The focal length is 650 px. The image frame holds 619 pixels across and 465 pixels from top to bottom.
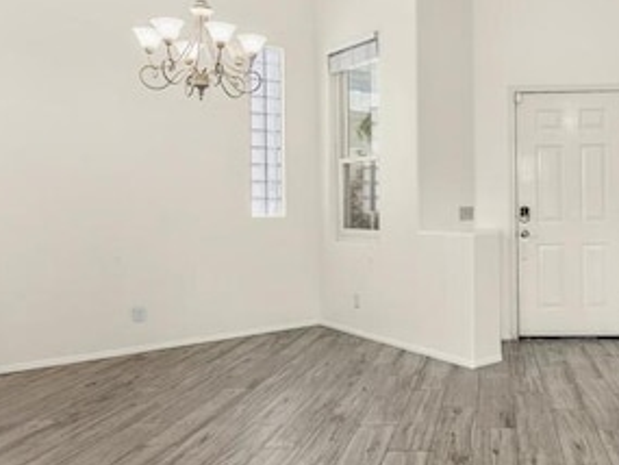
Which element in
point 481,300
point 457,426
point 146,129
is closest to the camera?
point 457,426

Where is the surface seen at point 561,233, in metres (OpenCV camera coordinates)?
(2.12, 0.01, 5.14)

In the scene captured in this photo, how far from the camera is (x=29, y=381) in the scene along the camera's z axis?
490 cm

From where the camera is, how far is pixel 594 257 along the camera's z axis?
16.6ft

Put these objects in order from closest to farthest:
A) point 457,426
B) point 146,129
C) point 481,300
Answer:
point 457,426
point 481,300
point 146,129

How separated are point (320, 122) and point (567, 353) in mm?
3090

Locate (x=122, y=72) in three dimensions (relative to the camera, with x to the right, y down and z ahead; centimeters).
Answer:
(-137, -124, 546)

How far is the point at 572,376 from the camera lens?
4068mm

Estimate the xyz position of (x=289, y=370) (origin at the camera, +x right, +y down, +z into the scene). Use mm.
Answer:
(-93, 966, 4730)

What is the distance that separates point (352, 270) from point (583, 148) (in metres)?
2.27

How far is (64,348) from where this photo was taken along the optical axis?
5362mm

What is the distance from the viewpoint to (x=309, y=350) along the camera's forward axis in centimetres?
530

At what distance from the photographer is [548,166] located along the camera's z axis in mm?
5162

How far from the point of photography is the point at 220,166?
5874 mm

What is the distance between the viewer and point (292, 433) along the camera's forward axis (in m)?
3.43

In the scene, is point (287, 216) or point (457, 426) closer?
point (457, 426)

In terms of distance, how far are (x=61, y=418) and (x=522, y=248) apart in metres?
3.44

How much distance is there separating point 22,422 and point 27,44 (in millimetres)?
2683

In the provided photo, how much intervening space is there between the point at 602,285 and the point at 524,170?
46.3 inches

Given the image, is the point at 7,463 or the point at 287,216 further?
the point at 287,216

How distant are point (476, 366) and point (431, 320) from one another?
0.56 m

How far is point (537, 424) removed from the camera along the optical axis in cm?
323

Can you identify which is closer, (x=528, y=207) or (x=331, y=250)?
(x=528, y=207)
